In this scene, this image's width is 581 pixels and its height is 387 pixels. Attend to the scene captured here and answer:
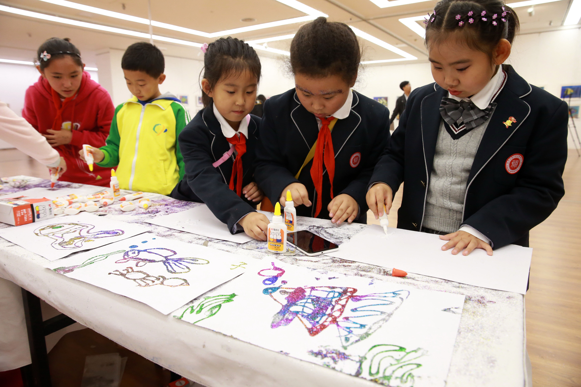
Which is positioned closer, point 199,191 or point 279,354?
point 279,354

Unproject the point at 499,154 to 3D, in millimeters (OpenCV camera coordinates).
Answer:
(539, -100, 913)

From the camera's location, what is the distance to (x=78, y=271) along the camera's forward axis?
743 mm

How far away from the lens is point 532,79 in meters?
7.95

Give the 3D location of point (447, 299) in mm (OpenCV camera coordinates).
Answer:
(266, 181, 601)

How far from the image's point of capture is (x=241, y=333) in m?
0.52

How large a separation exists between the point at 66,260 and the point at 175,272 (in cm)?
29

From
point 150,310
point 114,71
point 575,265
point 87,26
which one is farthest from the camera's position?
point 114,71

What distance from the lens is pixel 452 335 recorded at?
50cm

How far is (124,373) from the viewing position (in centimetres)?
129

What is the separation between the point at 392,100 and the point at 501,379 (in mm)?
11028

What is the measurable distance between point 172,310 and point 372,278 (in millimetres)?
378

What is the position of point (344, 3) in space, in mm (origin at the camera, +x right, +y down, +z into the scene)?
(775, -2732, 5082)

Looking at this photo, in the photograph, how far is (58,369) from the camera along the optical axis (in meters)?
1.25

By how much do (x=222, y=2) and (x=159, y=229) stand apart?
4941 mm

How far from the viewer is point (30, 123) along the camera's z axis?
1884mm

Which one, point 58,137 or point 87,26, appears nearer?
point 58,137

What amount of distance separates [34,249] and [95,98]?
1.31 meters

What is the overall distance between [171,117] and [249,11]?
4.58 metres

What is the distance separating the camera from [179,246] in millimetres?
883

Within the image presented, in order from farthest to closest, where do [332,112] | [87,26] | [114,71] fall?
[114,71] → [87,26] → [332,112]

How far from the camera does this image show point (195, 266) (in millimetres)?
759

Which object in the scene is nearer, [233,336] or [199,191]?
[233,336]
